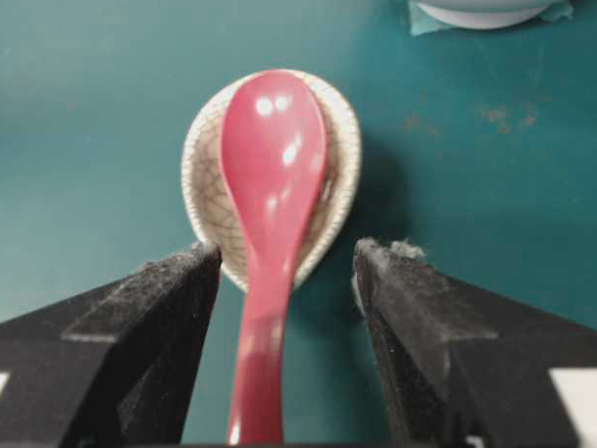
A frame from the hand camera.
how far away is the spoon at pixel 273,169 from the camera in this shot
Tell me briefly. 8.6 inches or so.
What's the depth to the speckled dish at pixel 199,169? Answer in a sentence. I'd estimate 8.5 inches.
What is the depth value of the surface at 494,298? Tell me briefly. Close to 4.2 inches.
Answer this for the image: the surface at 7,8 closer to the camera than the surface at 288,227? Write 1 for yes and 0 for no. 0
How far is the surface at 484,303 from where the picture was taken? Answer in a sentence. Its depth is about 4.1 inches.
